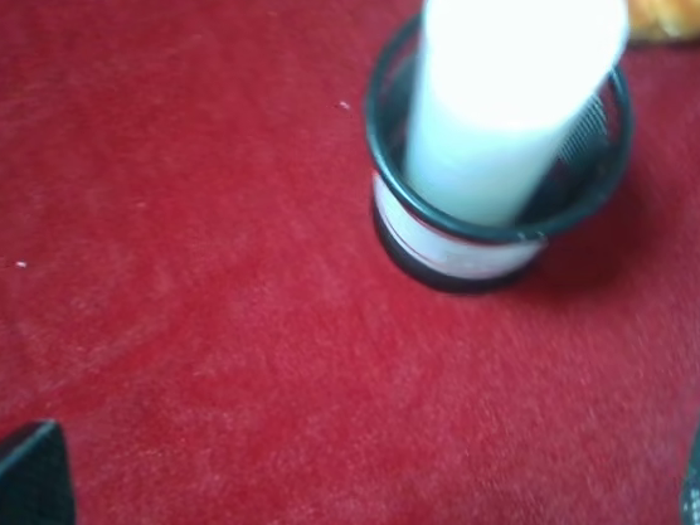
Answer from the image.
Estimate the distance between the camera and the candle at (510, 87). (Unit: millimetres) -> 199 mm.
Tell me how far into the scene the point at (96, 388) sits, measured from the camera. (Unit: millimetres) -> 328 mm.
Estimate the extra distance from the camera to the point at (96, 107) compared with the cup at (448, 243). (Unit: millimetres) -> 91 mm.
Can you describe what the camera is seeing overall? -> A dark mesh cup with a pale band around it stands on a red cloth surface, with a white cylinder leaning inside it. Part of a yellow-orange object shows in the top right corner. Dark parts, probably the gripper, show at the lower left and lower right edges.
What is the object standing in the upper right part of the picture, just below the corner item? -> A dark mesh cup holding a white cylinder
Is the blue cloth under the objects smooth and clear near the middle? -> The cloth is red, not blue, and it is clear near the middle.
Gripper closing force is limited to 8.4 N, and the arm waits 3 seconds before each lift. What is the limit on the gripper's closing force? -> The gripper's closing force is limited to 8.4 N.
